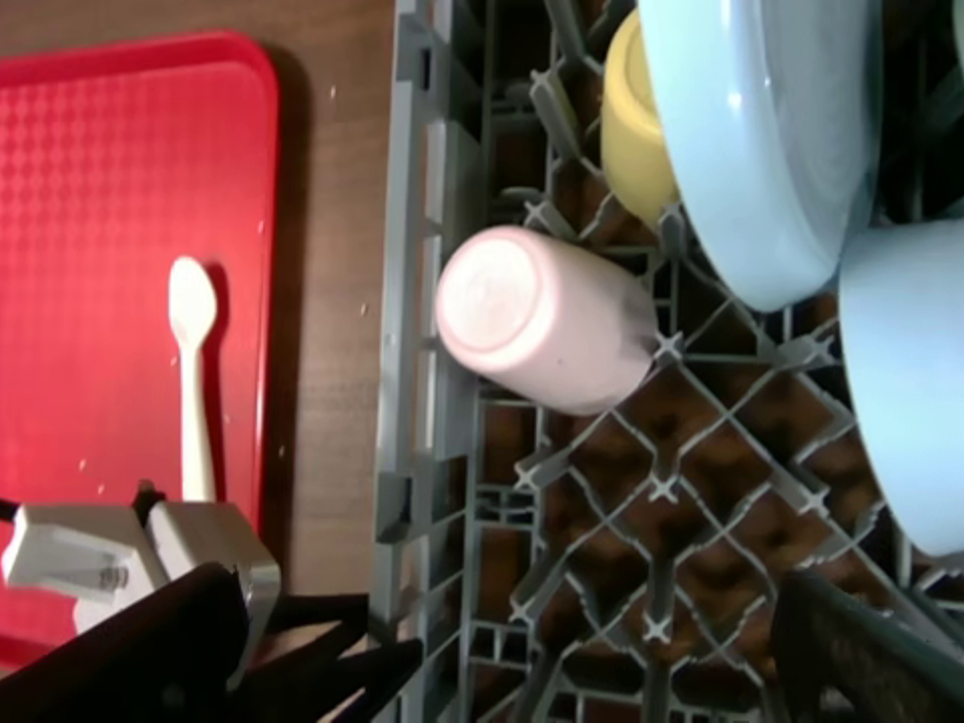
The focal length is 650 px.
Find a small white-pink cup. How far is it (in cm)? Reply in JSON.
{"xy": [545, 312], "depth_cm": 23.7}
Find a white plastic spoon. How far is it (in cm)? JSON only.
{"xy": [193, 302], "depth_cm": 39.7}
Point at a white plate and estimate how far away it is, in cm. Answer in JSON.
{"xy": [764, 67], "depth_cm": 15.8}
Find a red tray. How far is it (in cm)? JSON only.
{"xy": [99, 149], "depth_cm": 43.4}
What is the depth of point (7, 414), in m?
0.448
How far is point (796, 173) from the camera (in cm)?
17.7
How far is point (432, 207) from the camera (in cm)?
29.4
